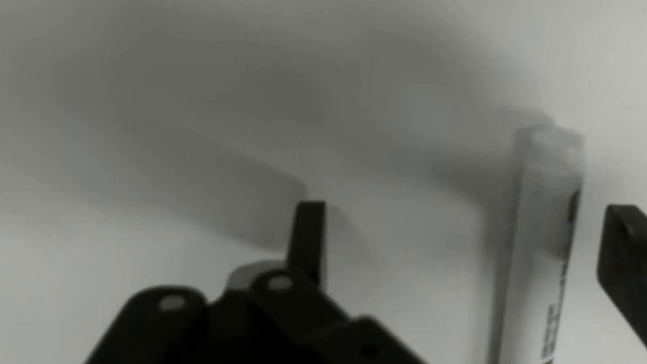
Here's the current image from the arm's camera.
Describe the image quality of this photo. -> It is blurry, grainy and nearly colourless, with soft shadows across the pale surface.
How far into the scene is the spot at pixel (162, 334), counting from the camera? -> 4.2 inches.
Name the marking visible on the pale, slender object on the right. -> Small dark printed text
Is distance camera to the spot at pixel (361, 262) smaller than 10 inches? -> Yes.
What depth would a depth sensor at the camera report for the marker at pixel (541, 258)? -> 7.1 inches.
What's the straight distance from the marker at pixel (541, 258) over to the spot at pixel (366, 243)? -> 1.9 inches.
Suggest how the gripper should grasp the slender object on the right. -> Pinch it gently across its narrow width
